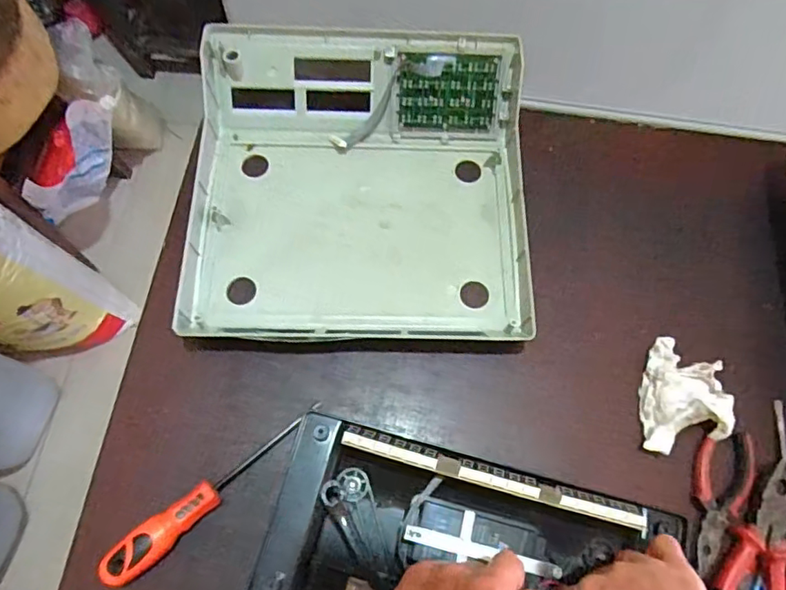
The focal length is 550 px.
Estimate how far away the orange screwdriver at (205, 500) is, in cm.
48.3
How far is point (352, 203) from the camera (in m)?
0.544
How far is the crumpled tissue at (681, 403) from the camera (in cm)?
52.4
